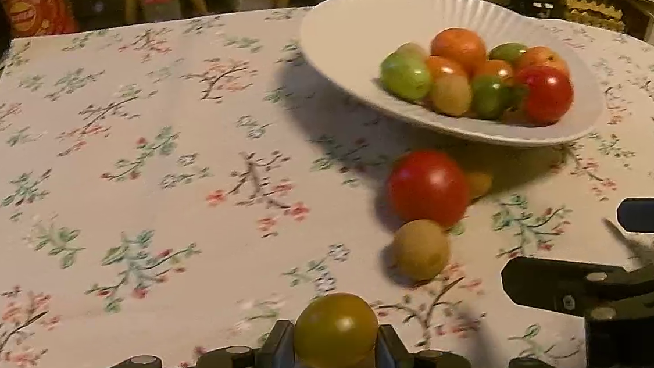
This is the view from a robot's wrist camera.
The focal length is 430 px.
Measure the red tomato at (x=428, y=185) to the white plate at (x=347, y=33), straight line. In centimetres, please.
Close to 15.4 cm.
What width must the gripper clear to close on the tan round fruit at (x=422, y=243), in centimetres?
2.5 cm wide.
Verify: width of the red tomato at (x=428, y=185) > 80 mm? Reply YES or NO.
NO
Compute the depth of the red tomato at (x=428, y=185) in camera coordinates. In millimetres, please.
Its depth is about 192 mm.
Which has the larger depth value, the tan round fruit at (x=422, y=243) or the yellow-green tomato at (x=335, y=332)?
The more distant is the tan round fruit.
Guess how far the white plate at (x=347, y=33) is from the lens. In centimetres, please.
28.3 cm, roughly.
